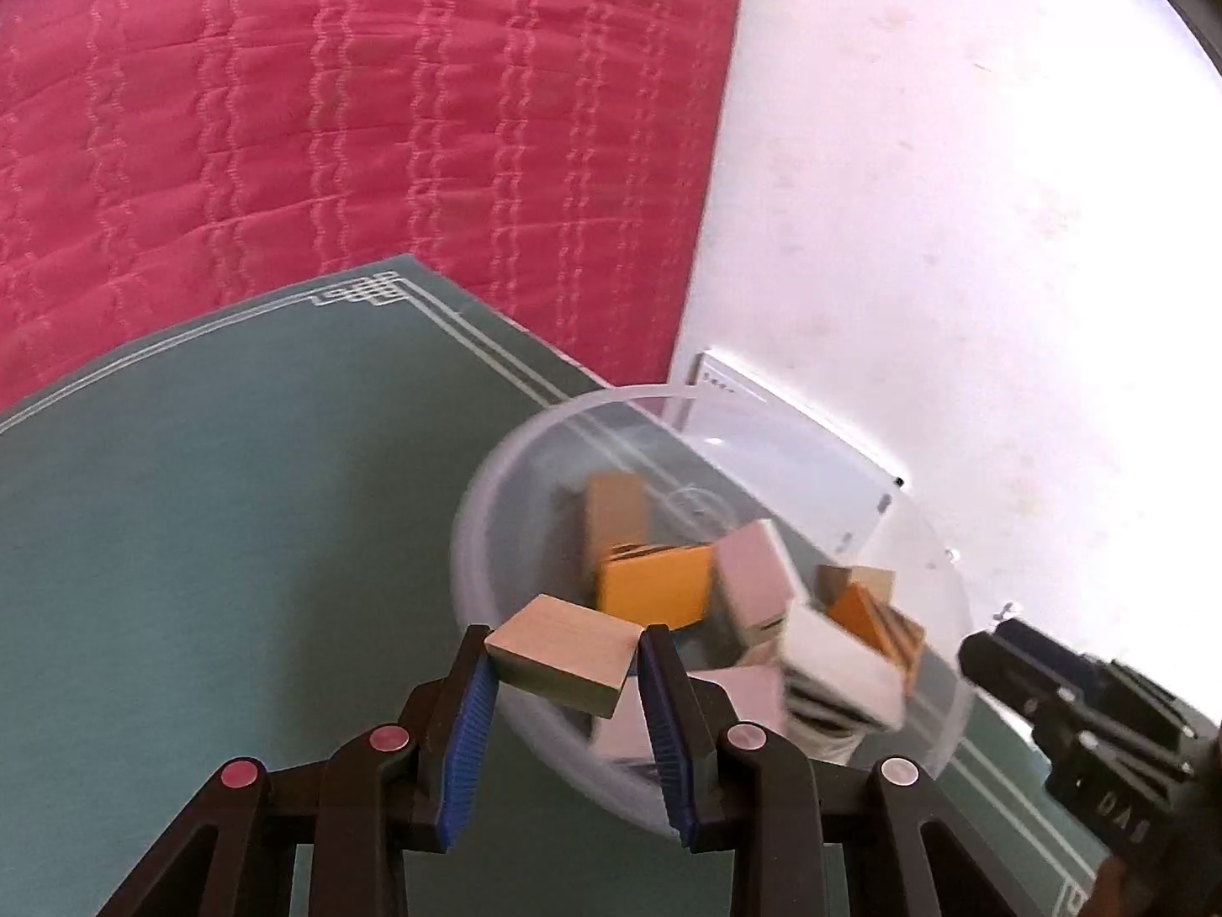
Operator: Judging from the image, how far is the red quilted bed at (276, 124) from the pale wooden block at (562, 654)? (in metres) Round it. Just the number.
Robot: 0.46
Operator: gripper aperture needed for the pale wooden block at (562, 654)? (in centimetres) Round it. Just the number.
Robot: 3
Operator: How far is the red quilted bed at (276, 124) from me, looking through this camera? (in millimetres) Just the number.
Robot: 291
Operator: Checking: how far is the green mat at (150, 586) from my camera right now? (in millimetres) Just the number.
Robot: 172
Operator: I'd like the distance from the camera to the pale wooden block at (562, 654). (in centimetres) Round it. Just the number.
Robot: 10
